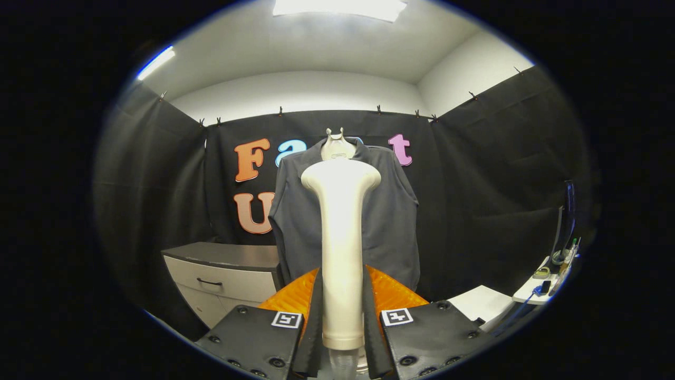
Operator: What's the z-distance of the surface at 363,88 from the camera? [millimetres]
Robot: 1839 mm.
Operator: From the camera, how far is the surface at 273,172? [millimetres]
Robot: 1149 mm.
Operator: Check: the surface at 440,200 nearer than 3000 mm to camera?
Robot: Yep.
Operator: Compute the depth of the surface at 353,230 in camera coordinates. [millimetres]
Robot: 140 mm.
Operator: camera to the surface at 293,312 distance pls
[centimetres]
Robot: 7.3 cm.
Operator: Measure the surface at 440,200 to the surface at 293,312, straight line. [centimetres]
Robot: 141.1 cm.
